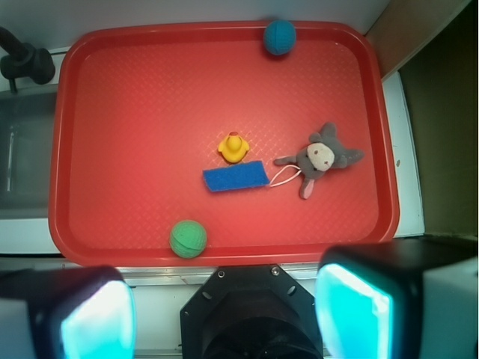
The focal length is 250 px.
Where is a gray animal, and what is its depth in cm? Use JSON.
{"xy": [319, 158], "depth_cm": 26.7}
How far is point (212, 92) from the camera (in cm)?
31.4
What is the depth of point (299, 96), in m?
0.316
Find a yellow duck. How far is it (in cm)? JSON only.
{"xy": [233, 148], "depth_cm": 28.6}
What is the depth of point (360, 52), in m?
0.317
